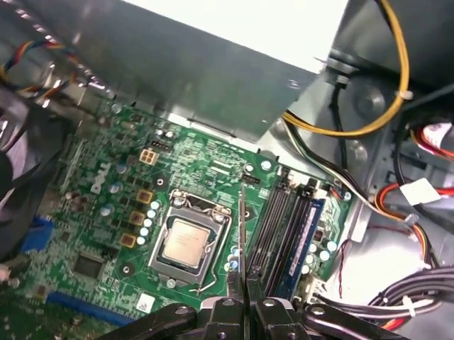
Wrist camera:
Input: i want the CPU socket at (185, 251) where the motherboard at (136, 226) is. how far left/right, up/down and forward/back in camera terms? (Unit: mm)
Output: Left by 40 millimetres / up by 19 millimetres / forward by 4 millimetres
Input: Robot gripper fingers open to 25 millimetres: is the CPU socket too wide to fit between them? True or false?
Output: True
